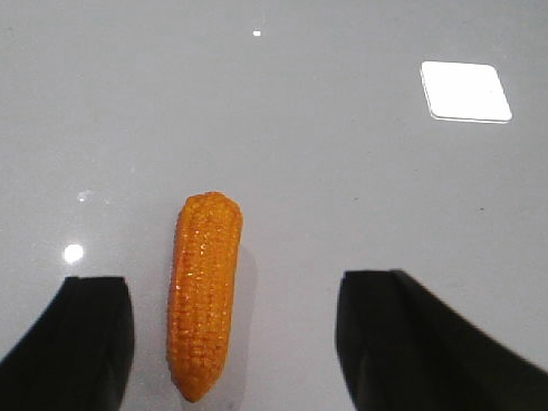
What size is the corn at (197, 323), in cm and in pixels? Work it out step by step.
True span ≈ 13.5 cm
Edge pixels: (189, 400), (213, 192)
Apparent span = √((213 - 189)² + (400 - 192)²) = 209 px
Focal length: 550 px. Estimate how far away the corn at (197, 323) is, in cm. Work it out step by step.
Depth = focal length × true span / apparent span = 550 × 13.5 / 209 = 35.5 cm
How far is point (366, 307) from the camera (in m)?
0.10
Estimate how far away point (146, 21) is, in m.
0.58
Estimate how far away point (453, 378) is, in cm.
8.2
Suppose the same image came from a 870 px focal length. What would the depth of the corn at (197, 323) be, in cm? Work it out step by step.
Depth = focal length × true span / apparent span = 870 × 13.5 / 209 = 56.2 cm
